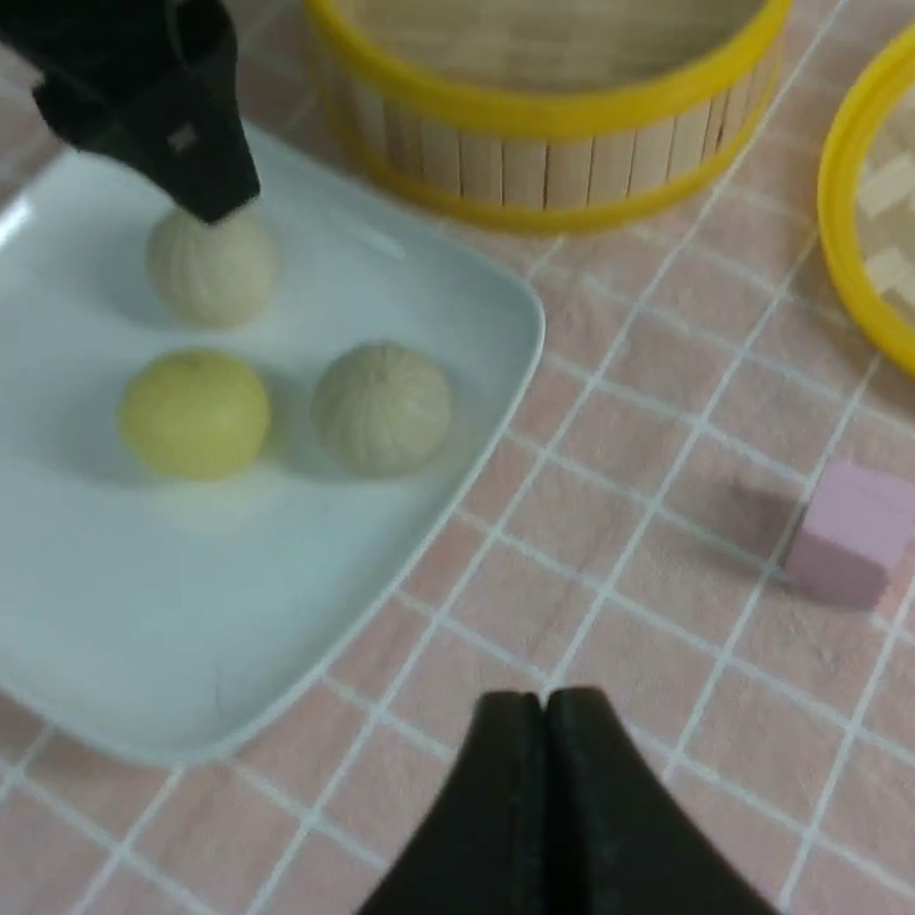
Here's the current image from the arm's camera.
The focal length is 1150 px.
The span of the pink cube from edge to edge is 1.4 inches.
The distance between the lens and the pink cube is 15.8 inches.
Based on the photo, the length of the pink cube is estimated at 2.0 inches.
